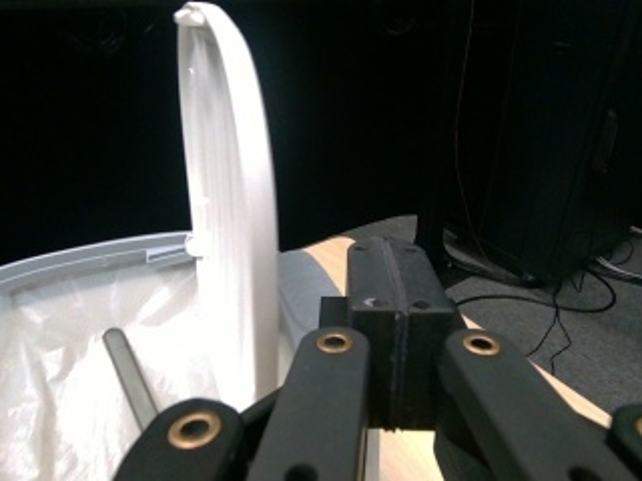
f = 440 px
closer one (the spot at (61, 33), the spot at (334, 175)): The spot at (61, 33).
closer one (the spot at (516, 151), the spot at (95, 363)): The spot at (95, 363).
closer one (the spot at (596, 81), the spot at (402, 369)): The spot at (402, 369).
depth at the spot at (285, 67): 1.16 meters.
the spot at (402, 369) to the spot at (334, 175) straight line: 1.35 meters.
